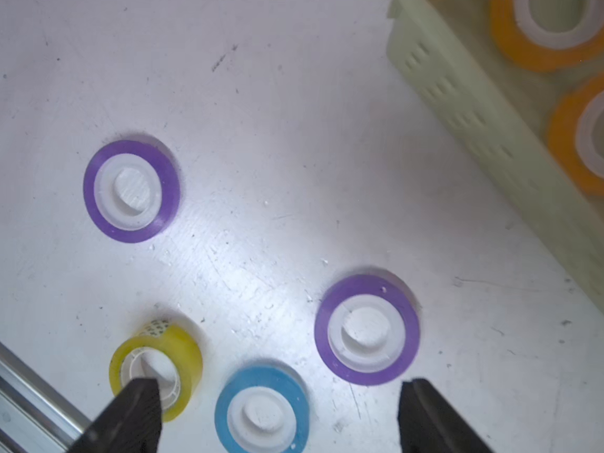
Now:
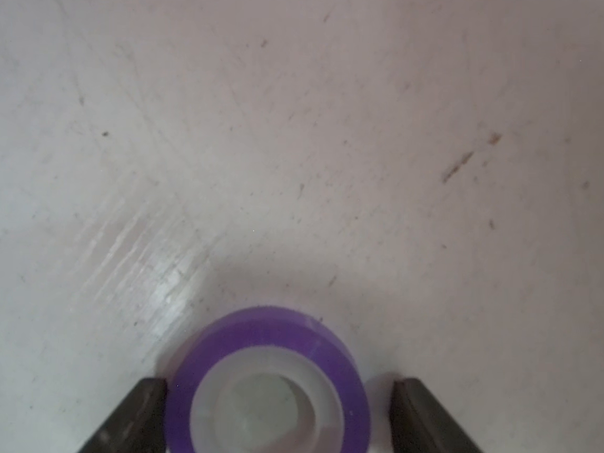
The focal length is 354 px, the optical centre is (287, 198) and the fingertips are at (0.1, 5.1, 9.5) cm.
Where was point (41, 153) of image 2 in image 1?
[31, 71]
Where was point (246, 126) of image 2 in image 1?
[120, 50]
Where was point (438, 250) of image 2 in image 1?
[213, 105]
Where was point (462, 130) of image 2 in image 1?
[219, 44]
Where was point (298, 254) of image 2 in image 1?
[148, 112]
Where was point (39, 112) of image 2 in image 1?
[28, 51]
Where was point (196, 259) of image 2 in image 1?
[103, 117]
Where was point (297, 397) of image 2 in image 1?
[150, 181]
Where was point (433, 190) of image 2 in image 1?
[208, 75]
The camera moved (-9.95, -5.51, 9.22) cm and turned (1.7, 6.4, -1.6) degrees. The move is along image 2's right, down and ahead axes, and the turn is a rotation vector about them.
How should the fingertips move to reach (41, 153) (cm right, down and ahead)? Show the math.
In image 1: (31, 71)
Lens distortion: small, but non-square pixels can throw off triangulation
Depth: about 9.2 cm
Right of the camera = (x - centre x) * depth / focal length = (41 - 287) * 9.2 / 354 = -6.4 cm
Down from the camera = (y - centre y) * depth / focal length = (153 - 198) * 9.2 / 354 = -1.2 cm
Offset = (right, down, depth) - fingertips = (-6.4, -1.2, 9.2) - (0.1, 5.1, 9.5) = (-6.5, -6.3, -0.3) cm
Is that point where the fingertips would close? no
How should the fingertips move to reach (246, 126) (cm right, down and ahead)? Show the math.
In image 1: (120, 50)
Lens distortion: small
With the camera's turn undone = (120, 50) rotated by (-1.7, -6.4, 1.6) degrees = (76, 48)
Disparity in x = 76 - 246 = -170 px
Pixels from centre = 76 - 287 = -211 px
Depth = (focal length * move right - pixels from centre * move ahead) / disparity = (354 * (-9.95) - (-211) * 9.22) / (-170) = (-3522.3 - (-1945.42)) / (-170) = -1576.88 / (-170) = 9.3 cm
Right of the camera: about -1.1 cm
Down from the camera: about -1.7 cm
Offset = (right, down, depth) - fingertips = (-1.1, -1.7, 9.3) - (0.1, 5.1, 9.5) = (-1.2, -6.8, -0.2) cm
Is that point where the fingertips would close? no
